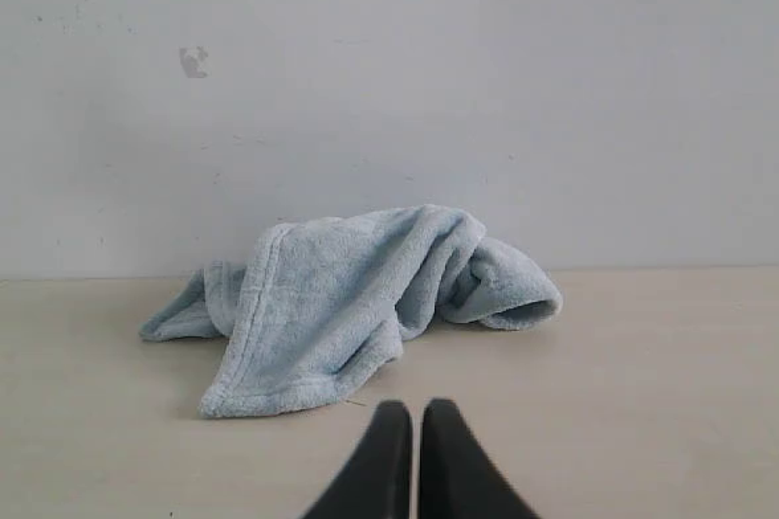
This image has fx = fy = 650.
Under 30 cm from my fingertips to the towel at (331,293)?
Answer: no
